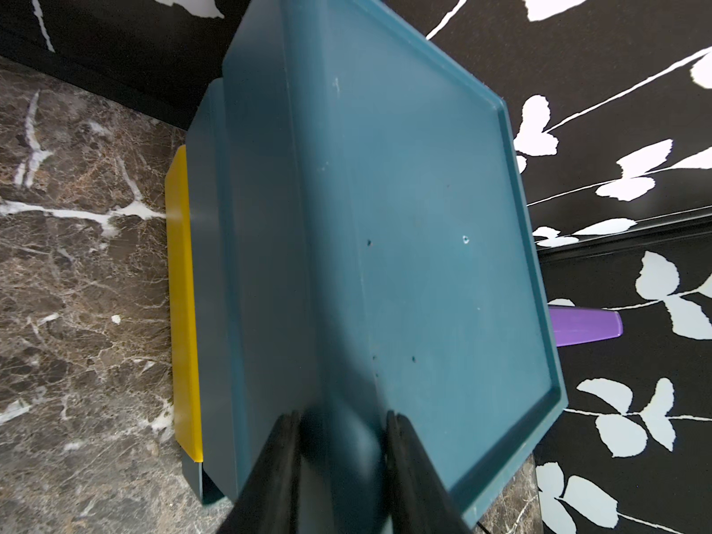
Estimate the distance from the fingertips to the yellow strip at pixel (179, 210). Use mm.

About 195 millimeters from the yellow strip at pixel (179, 210).

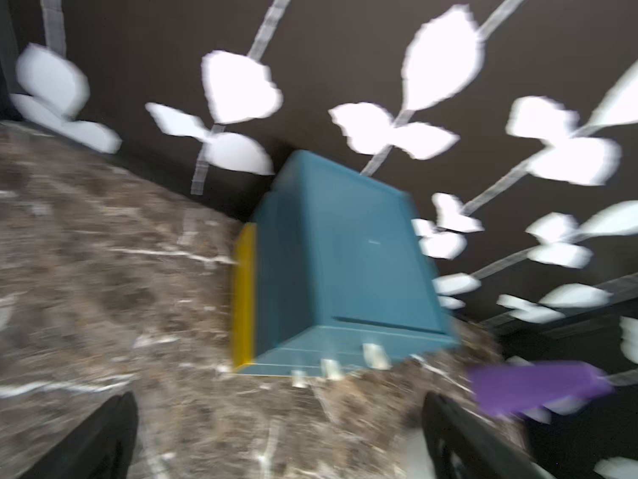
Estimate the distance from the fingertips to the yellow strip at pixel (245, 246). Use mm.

About 382 millimeters from the yellow strip at pixel (245, 246).

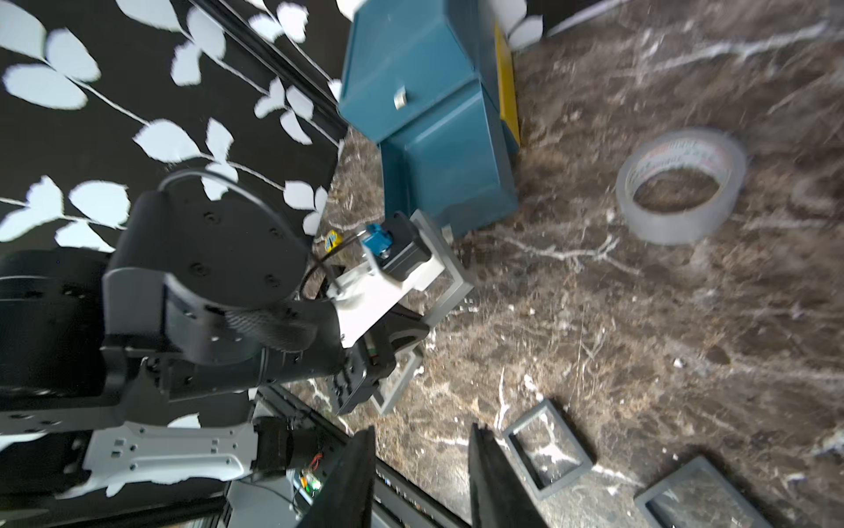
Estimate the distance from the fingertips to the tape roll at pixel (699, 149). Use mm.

About 386 millimeters from the tape roll at pixel (699, 149).

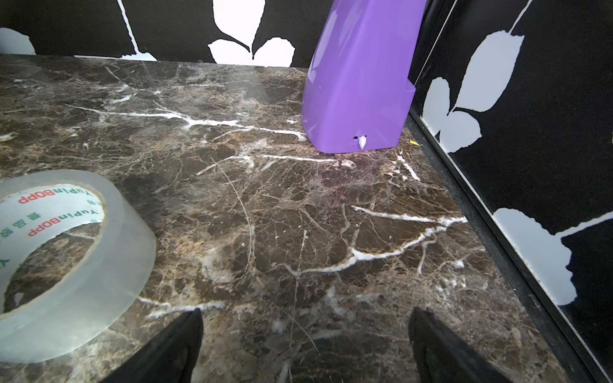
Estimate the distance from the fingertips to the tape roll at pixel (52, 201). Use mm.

About 187 millimeters from the tape roll at pixel (52, 201).

